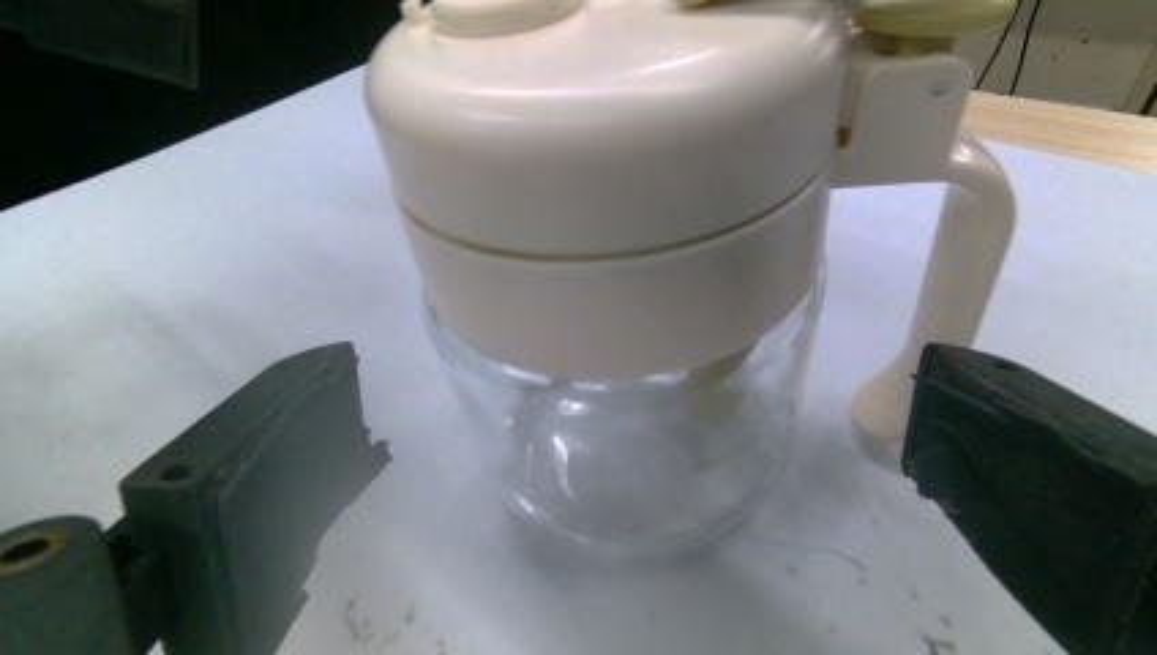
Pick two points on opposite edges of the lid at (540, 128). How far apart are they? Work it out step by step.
True size ≈ 6.6 cm
Endpoints: (380, 128), (833, 128)
Apparent size = 833 - 380 = 453 px
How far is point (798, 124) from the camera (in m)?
0.079
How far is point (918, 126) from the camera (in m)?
0.094
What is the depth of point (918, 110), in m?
0.092
